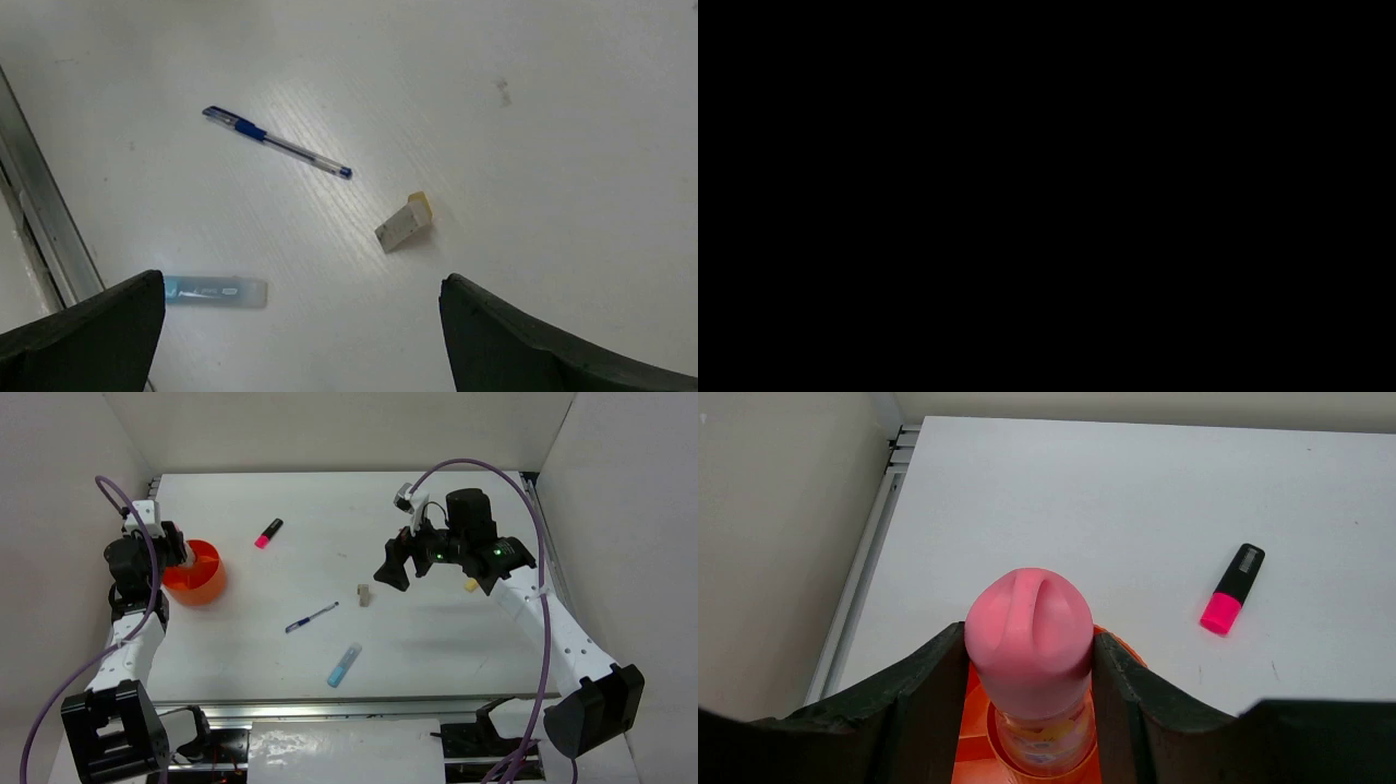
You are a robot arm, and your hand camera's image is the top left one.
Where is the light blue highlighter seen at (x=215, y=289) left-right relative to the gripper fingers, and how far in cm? left: 8.2
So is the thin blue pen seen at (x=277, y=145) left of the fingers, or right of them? left
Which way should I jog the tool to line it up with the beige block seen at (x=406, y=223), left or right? right
